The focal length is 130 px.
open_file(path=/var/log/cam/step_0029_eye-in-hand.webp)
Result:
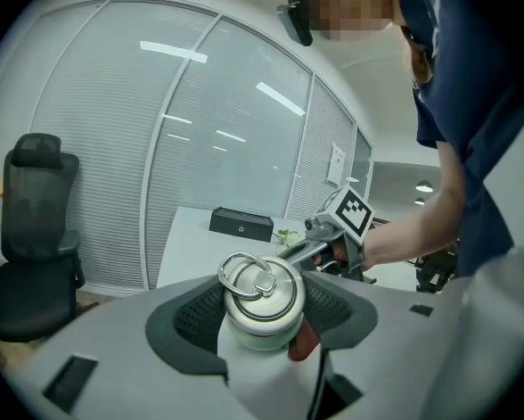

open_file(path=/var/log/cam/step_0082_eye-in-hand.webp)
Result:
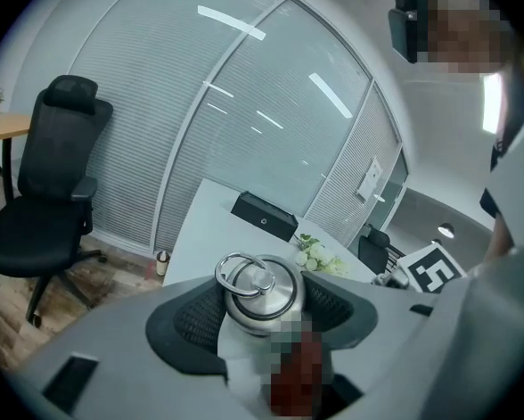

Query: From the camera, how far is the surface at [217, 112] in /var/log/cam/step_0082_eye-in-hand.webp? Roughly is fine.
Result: 26 inches
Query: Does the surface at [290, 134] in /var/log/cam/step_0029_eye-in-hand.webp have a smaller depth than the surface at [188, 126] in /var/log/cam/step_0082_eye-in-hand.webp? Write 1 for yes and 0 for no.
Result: 0
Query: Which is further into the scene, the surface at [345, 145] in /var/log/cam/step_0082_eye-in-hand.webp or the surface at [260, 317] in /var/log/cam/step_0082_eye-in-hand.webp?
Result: the surface at [345, 145] in /var/log/cam/step_0082_eye-in-hand.webp
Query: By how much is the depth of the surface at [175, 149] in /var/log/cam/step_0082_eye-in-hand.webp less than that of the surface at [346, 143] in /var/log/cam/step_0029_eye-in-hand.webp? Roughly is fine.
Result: 37 inches
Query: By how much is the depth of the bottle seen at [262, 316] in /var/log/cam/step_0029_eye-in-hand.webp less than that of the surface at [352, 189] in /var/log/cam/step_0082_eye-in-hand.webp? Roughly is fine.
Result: 47 inches
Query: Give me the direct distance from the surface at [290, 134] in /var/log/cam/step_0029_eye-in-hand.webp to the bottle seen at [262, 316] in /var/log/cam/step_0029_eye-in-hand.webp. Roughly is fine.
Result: 51 inches
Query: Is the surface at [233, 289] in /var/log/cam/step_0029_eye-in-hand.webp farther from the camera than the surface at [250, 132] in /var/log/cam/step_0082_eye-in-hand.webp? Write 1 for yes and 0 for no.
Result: 0
